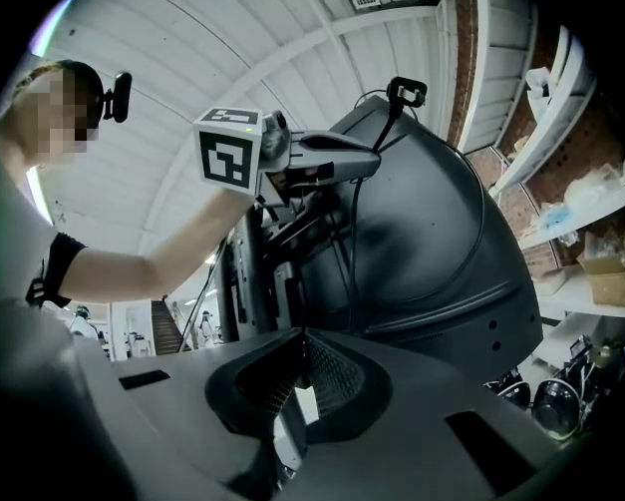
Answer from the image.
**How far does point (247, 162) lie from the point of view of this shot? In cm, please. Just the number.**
11.3

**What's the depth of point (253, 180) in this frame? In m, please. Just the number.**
0.128

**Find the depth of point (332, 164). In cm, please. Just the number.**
14.2

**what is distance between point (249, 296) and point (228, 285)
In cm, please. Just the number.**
20.7

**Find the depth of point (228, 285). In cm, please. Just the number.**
43.0

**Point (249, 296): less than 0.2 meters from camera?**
No

